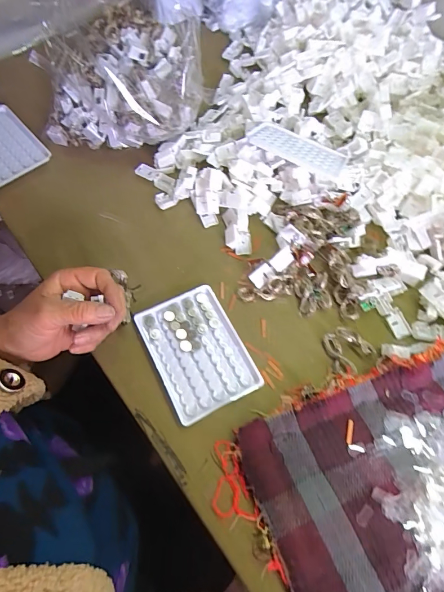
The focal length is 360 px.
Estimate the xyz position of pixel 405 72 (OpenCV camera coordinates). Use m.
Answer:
(0.271, -0.331, 0.532)

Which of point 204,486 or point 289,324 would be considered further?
point 289,324

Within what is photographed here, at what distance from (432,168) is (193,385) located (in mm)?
395

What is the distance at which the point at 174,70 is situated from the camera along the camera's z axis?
0.47 m

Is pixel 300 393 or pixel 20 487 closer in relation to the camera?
pixel 20 487

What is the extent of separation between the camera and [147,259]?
0.45 m

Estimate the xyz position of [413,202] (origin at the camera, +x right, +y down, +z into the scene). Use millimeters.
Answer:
(242, -119, 458)

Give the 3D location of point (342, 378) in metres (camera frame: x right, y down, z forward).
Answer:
(0.127, 0.086, 0.383)

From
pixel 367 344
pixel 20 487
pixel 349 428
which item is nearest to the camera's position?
pixel 20 487

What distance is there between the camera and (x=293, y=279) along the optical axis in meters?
0.43

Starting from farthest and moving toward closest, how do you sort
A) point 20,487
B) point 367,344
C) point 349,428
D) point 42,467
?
point 367,344, point 349,428, point 42,467, point 20,487

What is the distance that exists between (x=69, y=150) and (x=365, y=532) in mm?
561

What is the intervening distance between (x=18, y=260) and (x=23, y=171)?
0.70 metres

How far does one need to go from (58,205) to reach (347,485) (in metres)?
0.46

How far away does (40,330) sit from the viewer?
0.32 metres

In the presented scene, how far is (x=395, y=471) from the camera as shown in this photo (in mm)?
341

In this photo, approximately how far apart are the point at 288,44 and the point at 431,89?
22.7cm

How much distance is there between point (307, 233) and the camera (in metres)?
0.43

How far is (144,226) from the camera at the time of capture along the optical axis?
45.7 cm

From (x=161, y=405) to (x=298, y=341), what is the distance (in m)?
0.17

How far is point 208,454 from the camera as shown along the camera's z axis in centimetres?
35.0

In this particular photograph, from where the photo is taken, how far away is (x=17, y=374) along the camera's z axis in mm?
316

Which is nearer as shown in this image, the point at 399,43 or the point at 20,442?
the point at 20,442
